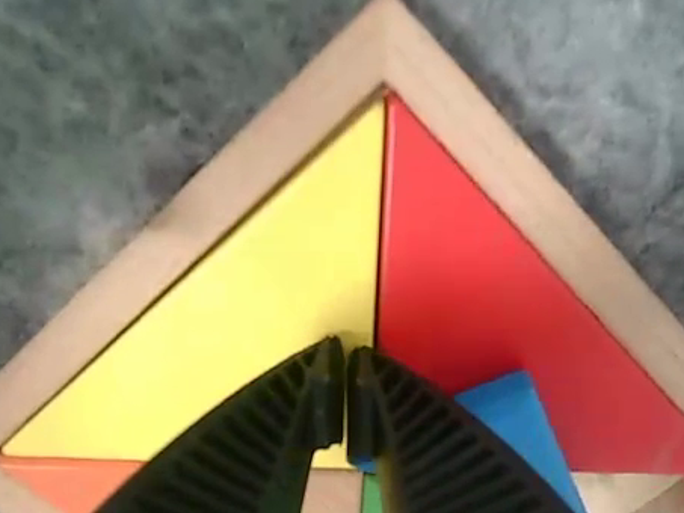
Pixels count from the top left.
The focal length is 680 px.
Can you tell me whether the blue triangle located at 517,415 or the spot at pixel 426,457 is closer to the camera?
1: the blue triangle located at 517,415
2: the spot at pixel 426,457
=> 2
For this image, determine the depth of the square wooden tray located at 533,196.
1: 11 cm
2: 22 cm
=> 1
Work out how far the spot at pixel 159,196 is from the camera's viewpoint.
1: 12 cm
2: 26 cm
=> 1
Tell me how far it is between the square wooden tray located at 533,196 and the blue triangle located at 517,415.
1: 4 cm
2: 1 cm
3: 2 cm
4: 8 cm
=> 1
What's the as-the-crow-flies distance from the spot at pixel 461,296 to the spot at pixel 426,457?
1: 1 cm
2: 3 cm
3: 2 cm
=> 2
